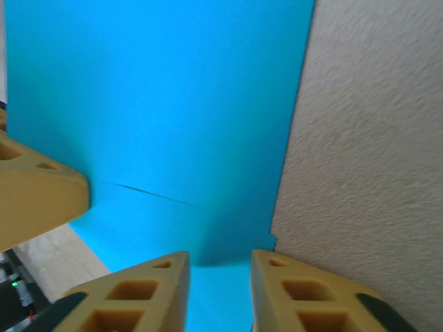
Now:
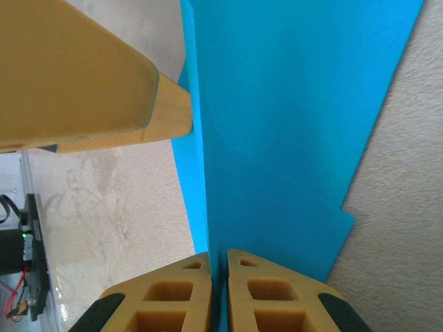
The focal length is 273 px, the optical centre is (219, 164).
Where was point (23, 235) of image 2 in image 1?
[14, 284]
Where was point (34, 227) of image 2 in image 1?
[22, 272]
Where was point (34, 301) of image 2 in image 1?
out of view
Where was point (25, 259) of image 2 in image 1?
[25, 304]
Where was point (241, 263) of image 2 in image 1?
on the gripper
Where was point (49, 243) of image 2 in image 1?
[42, 281]
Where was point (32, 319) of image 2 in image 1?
out of view
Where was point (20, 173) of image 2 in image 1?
out of view
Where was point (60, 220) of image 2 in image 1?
[41, 257]
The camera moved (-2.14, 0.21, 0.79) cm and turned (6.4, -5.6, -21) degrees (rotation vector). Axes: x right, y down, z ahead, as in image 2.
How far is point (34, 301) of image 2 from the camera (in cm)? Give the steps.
In image 1: out of view, so can't triangulate
Estimated depth ~ 34.8 cm
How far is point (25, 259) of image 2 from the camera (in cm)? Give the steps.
In image 1: (25, 304)
Lens distortion: small
Corrected for the turn = (25, 304) rotated by (-6.4, 5.6, 21) degrees = (14, 258)
Parallax in x = 14 - 25 = -11 px
Pixels from centre = 14 - 219 = -205 px
Depth = (focal length * move right - pixels from centre * move ahead) / parallax = (273 * (-2.14) - (-205) * 0.79) / (-11) = (-584.22 - (-161.95)) / (-11) = -422.27 / (-11) = 38.4 cm
